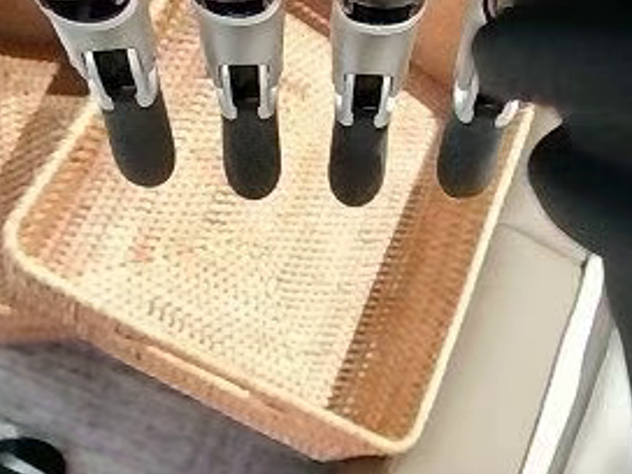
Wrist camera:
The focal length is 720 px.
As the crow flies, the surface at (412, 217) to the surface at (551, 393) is nineteen centimetres.
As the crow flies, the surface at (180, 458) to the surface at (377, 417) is twenty-two centimetres.
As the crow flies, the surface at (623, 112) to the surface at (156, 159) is fourteen centimetres.
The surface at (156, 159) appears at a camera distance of eighteen centimetres.
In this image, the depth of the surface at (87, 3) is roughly thirteen centimetres.
